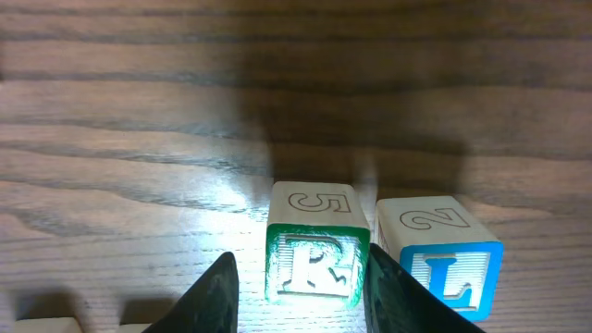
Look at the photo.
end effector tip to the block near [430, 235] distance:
0.04 metres
